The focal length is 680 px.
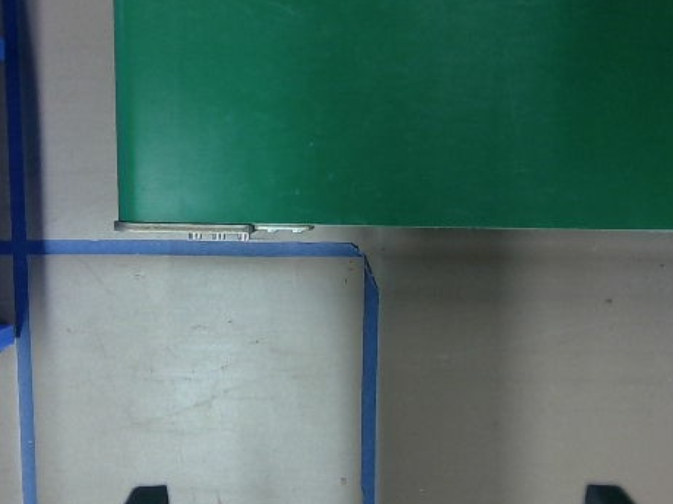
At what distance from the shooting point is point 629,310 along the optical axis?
1.511ft

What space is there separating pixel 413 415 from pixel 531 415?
0.269ft

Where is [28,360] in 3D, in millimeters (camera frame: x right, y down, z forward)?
(-215, 76, 471)

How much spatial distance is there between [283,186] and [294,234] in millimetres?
78

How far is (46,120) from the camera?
17.81 inches

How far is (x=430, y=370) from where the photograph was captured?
467 millimetres

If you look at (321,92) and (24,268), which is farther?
(24,268)

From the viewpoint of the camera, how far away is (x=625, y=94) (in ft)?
1.24

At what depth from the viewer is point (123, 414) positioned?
0.47 m

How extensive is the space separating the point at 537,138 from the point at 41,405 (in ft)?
1.23

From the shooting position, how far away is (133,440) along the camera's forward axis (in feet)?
1.56

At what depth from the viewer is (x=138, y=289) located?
1.524 feet

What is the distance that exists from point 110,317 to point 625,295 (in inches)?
13.87

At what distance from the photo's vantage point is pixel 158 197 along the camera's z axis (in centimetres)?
38.5

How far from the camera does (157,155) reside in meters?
0.38

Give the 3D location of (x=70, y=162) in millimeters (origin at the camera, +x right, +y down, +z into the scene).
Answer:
(-179, -60, 455)

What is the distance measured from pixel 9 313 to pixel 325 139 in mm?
259

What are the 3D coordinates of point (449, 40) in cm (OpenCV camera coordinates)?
(6.3, -11.8, 37.6)

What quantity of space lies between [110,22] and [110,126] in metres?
0.07

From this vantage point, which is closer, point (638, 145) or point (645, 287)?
point (638, 145)

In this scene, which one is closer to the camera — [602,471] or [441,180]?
[441,180]
